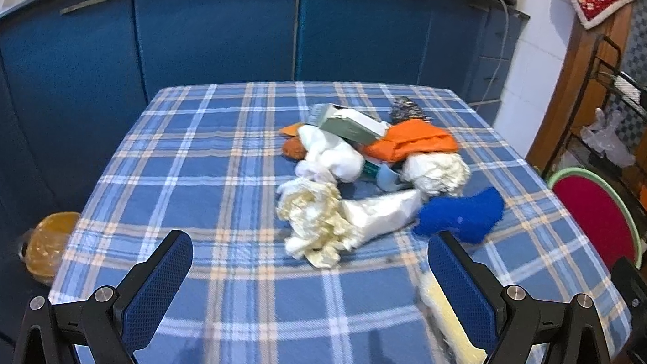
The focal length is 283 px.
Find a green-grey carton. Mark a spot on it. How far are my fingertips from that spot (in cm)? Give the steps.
Where the fingertips would meet: at (312, 224), depth ≈ 13.1 cm
Green-grey carton: at (351, 122), depth ≈ 25.2 cm
Ahead = object depth − fingertip depth = 25.2 − 13.1 = 12.1 cm
Right of the fingertips ≈ 3.5 cm
Down from the fingertips ≈ -6.0 cm
Distance = √(ahead² + right² + down²) = √(12.1² + 3.5² + (-6.0)²) = 14.0 cm
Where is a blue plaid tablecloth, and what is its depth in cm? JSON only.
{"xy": [228, 186], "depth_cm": 26.9}
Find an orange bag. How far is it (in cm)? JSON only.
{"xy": [411, 143], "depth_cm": 26.1}
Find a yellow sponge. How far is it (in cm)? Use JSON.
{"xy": [449, 323], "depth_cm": 14.5}
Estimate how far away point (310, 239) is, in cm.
19.5
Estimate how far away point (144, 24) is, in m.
0.48
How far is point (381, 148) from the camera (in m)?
0.27
